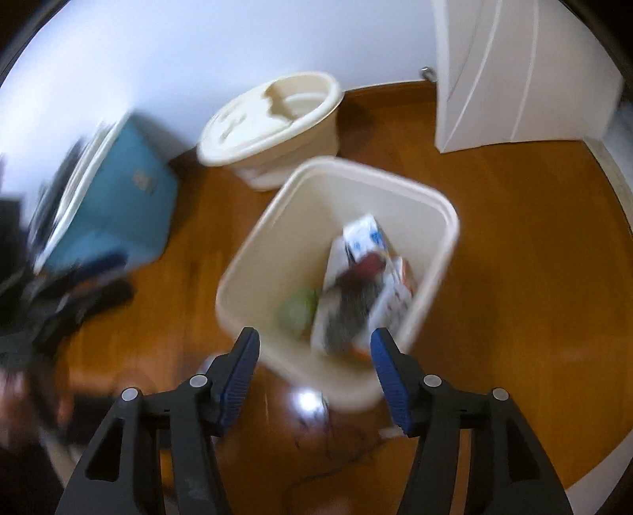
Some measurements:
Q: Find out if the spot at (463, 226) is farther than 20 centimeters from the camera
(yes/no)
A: Yes.
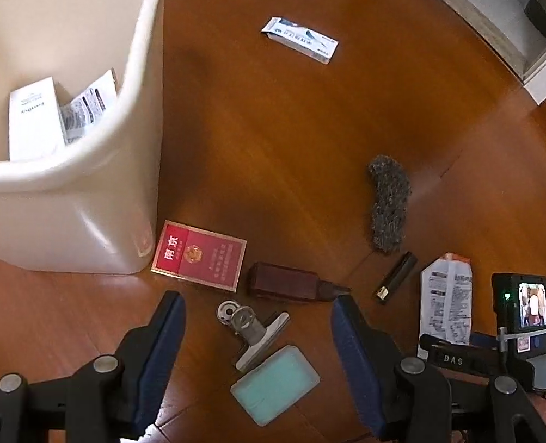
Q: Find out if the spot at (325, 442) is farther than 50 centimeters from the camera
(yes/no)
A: No.
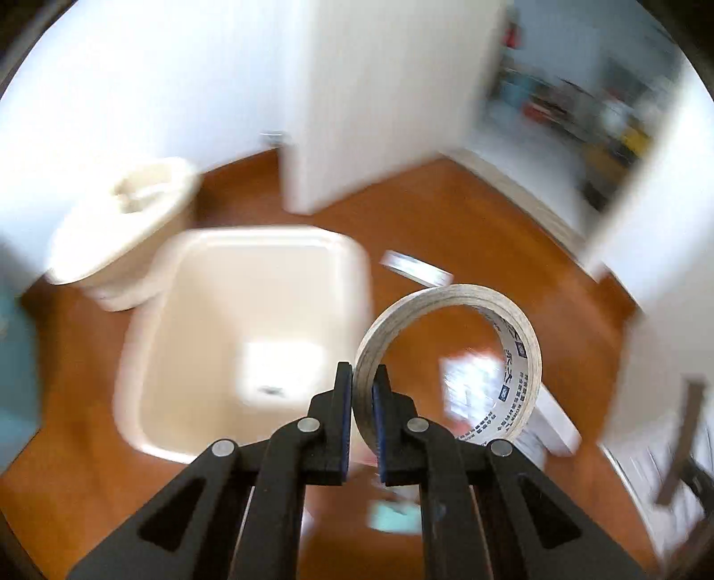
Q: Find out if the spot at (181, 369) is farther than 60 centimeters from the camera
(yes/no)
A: No.
